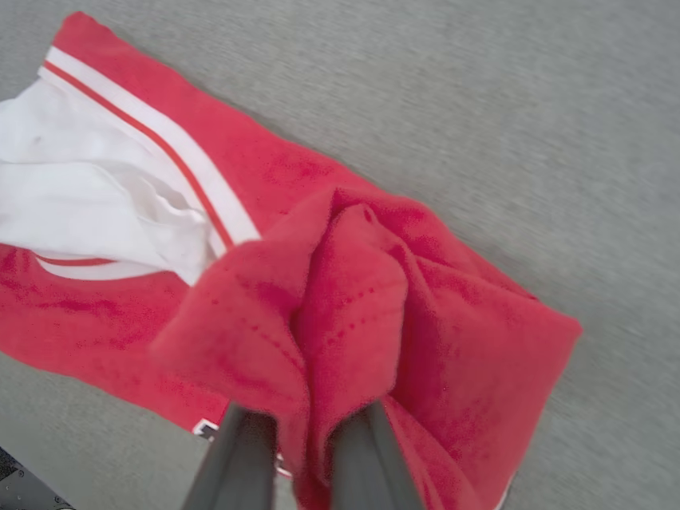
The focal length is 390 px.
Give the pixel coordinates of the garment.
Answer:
[344,302]

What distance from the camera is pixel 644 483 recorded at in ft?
0.52

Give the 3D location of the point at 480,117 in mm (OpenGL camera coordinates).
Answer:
(62, 61, -187)

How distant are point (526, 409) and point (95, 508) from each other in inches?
8.75

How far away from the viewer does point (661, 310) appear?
0.551ft

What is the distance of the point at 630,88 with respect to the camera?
0.609 ft

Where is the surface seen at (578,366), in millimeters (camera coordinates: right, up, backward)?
(96, -46, -167)

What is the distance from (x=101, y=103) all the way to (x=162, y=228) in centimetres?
7.4

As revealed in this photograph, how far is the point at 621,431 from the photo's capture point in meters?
0.16

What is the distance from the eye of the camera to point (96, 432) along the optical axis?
0.634ft

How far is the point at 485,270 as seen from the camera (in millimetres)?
165

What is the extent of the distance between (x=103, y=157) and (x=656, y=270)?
24.1 cm

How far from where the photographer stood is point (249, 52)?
203 mm

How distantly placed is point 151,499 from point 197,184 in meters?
0.16

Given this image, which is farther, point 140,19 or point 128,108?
point 140,19

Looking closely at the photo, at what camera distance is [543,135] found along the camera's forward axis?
0.18m

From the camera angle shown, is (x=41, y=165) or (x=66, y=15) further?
(x=66, y=15)
